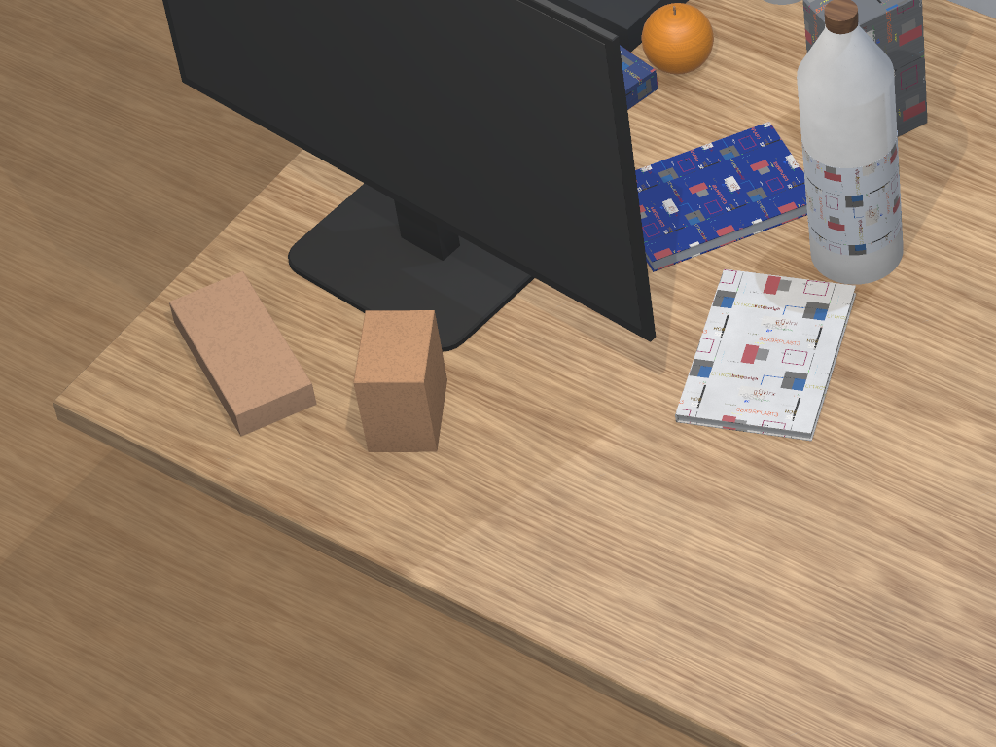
Jaw opening for the box at pixel (x=242, y=353)? In centimeters, please.
8 centimeters

